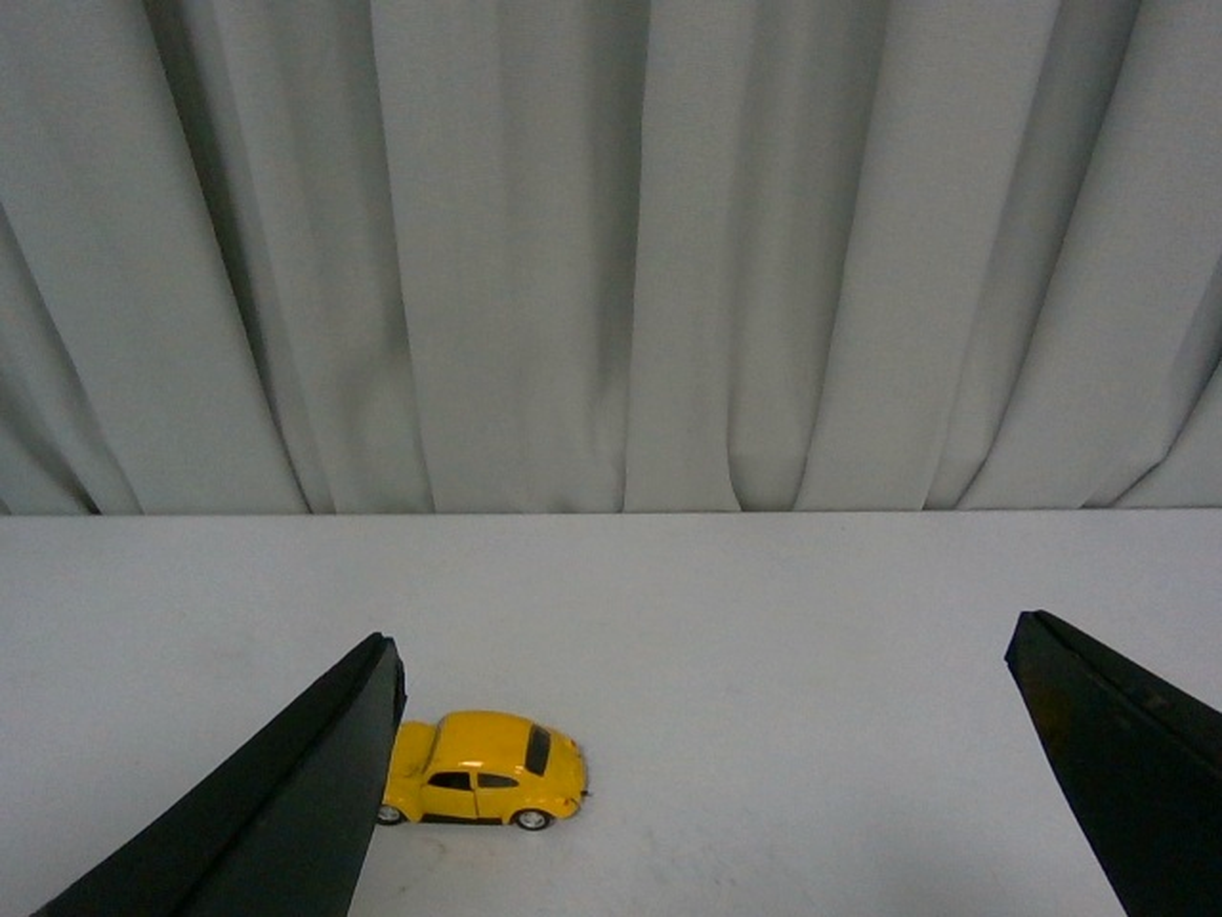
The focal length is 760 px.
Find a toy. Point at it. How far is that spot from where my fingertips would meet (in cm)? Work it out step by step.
Where the fingertips would meet: pixel (671, 638), depth ≈ 10.0 cm
Toy: pixel (482, 768), depth ≈ 34.8 cm
Forward = object depth − fingertip depth = 34.8 − 10.0 = 24.8 cm
Right of the fingertips ≈ -6.7 cm
Down from the fingertips ≈ 11.6 cm
Straight-line distance = √(forward² + right² + down²) = √(24.8² + (-6.7)² + 11.6²) = 28.2 cm
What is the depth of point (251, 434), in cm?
54.6
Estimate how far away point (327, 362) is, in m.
0.507
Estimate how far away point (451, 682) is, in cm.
45.1
